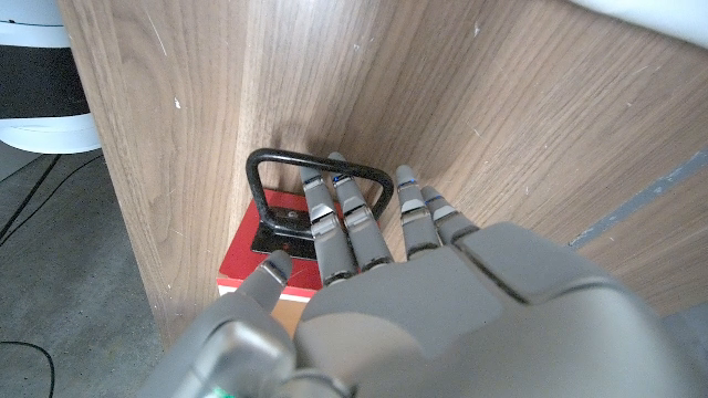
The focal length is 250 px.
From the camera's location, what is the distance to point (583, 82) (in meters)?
0.165

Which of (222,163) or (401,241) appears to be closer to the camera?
(222,163)

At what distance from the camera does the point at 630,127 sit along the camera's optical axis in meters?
0.184

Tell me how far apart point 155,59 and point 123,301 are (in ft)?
3.199

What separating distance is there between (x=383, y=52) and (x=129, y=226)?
0.299 metres

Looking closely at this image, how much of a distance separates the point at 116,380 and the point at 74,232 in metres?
0.515

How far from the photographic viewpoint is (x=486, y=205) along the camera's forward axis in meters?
0.235

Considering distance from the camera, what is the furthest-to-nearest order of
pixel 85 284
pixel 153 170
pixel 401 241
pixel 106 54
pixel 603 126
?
pixel 85 284, pixel 401 241, pixel 153 170, pixel 603 126, pixel 106 54

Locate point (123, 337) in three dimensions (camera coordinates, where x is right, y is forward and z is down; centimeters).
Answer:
(-69.9, 76.4, 37.7)

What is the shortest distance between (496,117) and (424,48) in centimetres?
7.4

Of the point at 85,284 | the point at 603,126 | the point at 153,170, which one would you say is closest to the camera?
the point at 603,126

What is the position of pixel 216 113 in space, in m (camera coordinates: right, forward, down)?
(-0.098, 0.183, -0.063)

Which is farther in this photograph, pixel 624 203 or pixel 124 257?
pixel 124 257

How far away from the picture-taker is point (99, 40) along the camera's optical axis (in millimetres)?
154

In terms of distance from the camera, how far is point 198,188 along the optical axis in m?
0.229

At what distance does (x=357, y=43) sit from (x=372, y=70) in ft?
0.056

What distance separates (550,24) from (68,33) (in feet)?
0.961

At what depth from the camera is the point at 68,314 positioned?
75.1 centimetres

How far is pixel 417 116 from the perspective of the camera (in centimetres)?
18.1

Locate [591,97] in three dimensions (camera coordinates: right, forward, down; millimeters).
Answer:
(169, 171, -69)

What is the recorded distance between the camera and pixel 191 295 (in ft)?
1.172

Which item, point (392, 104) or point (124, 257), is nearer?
point (392, 104)

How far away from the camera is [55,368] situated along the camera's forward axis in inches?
26.73
